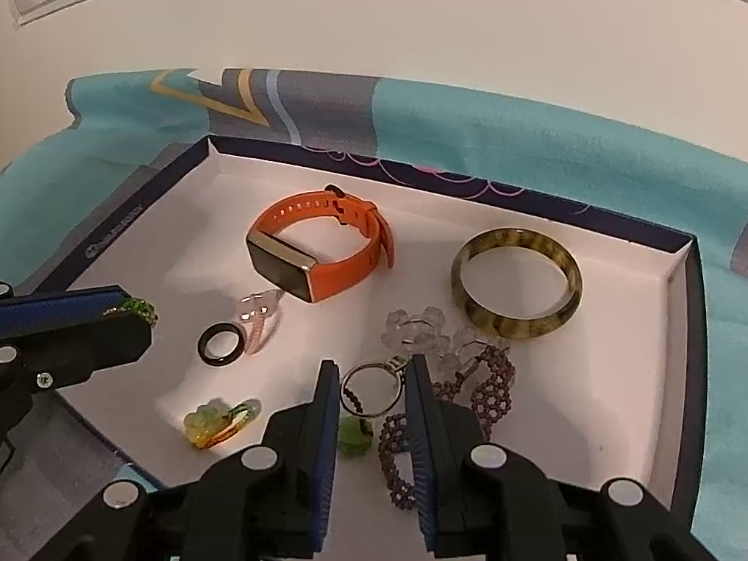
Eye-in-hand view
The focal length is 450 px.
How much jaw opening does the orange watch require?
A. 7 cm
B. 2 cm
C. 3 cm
A
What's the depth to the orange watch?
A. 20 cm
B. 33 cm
A
